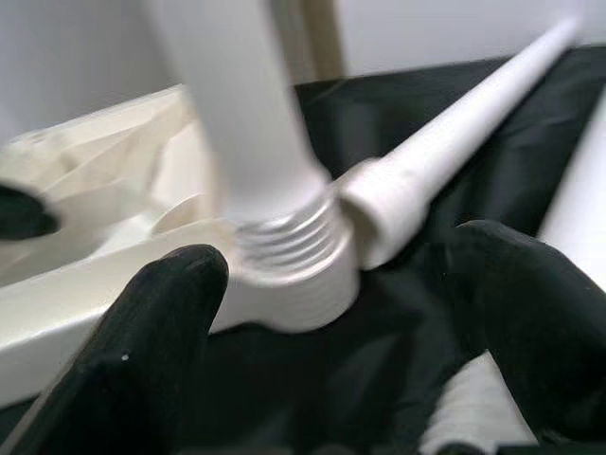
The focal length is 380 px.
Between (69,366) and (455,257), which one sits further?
(455,257)

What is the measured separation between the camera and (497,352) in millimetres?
80

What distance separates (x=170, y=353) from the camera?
0.07 meters

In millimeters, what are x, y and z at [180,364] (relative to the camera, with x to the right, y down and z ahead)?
(-23, 26, 70)

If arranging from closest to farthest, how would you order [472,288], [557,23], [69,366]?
[69,366], [472,288], [557,23]

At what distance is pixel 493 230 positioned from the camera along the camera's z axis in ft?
0.29

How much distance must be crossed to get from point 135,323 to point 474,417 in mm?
100

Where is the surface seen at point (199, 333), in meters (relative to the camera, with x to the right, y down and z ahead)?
(-0.022, 0.023, 0.080)

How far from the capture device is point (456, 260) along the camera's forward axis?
98 millimetres

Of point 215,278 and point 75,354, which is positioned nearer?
point 75,354

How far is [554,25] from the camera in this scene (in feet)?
1.26

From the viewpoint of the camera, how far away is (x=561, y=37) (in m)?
0.38

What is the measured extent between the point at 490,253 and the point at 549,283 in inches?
0.66

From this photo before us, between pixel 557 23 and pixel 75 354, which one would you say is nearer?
pixel 75 354

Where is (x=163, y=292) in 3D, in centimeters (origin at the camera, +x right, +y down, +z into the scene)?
(-2.6, 1.3, 7.1)

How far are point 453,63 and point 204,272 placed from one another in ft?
1.52

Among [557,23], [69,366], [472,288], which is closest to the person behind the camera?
[69,366]

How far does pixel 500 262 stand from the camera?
0.08m

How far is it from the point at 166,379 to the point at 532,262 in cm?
7.0

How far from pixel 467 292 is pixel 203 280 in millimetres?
61

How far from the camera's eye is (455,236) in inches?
3.96

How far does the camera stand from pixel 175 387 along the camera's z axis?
0.07 meters

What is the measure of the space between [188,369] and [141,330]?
0.63 inches
